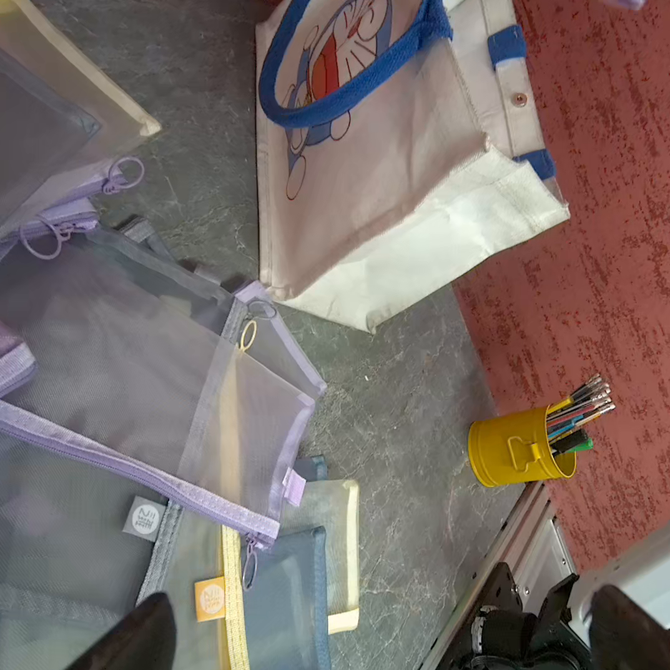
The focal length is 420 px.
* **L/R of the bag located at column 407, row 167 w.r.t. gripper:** right
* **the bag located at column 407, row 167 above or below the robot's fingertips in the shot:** above
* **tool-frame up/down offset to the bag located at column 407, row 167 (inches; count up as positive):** +3
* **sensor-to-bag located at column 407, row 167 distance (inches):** 12
